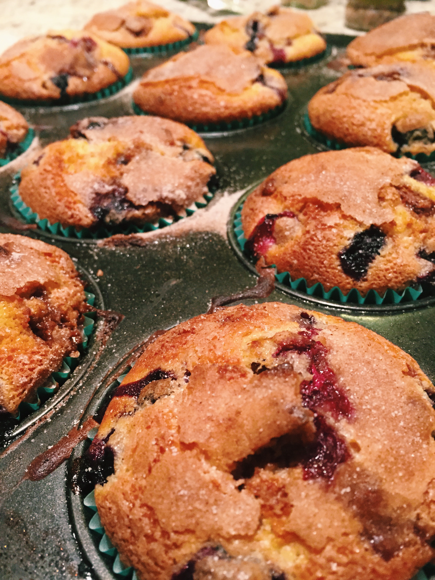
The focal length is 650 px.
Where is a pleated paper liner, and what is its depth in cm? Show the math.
Pixel: (101, 230)
Edges: (19, 214), (204, 206)
Size in the image = √((204 - 19)² + (214 - 206)²) = 185 px
Physical size ≈ 6.7 cm
Depth = focal length × physical size / size in the image = 650 × 6.7 / 185 = 23.5 cm
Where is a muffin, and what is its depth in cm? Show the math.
Pixel: (118, 173)
Edges: (18, 191), (211, 159)
Size in the image = √((211 - 18)² + (191 - 159)²) = 196 px
Physical size ≈ 7.2 cm
Depth = focal length × physical size / size in the image = 650 × 7.2 / 196 = 23.9 cm
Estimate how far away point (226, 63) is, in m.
0.283
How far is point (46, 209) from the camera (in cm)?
23.4
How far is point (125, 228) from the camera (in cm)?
23.2
